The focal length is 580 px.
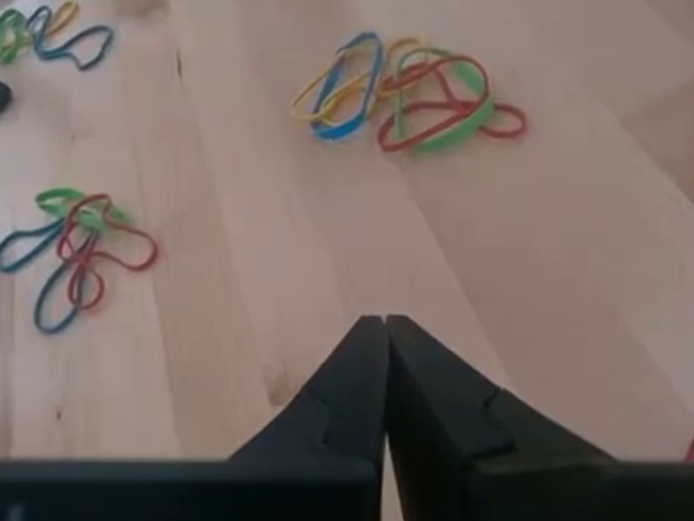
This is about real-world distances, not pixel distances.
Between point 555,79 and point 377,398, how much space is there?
24.9cm

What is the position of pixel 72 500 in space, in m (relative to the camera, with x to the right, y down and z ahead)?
(-0.016, 0.014, 0.034)

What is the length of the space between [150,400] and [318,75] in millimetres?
200

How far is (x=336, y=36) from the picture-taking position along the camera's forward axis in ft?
1.143

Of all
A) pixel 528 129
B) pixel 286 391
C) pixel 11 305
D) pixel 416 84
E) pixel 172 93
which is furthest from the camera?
pixel 172 93

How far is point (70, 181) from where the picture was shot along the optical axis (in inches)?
14.63

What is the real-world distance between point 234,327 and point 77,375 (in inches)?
3.58

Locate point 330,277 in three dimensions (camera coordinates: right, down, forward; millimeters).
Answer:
(-8, 8, 268)

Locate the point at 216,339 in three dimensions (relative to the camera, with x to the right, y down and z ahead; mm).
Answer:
(-62, 37, 273)

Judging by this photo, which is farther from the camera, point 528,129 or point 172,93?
point 172,93

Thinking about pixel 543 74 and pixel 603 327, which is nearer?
pixel 603 327

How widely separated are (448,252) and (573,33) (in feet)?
0.436

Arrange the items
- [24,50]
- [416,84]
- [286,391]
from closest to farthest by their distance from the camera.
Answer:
[286,391]
[416,84]
[24,50]

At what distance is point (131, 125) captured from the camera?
0.377 m

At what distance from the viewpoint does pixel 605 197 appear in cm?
24.1

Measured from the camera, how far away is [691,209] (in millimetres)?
227

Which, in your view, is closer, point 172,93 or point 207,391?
point 207,391

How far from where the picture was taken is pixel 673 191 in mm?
232

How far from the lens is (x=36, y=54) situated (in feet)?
1.539

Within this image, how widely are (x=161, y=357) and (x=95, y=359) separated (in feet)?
0.135

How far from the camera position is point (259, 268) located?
11.18 inches

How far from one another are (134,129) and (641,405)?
1.067 ft

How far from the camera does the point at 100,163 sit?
1.209 ft
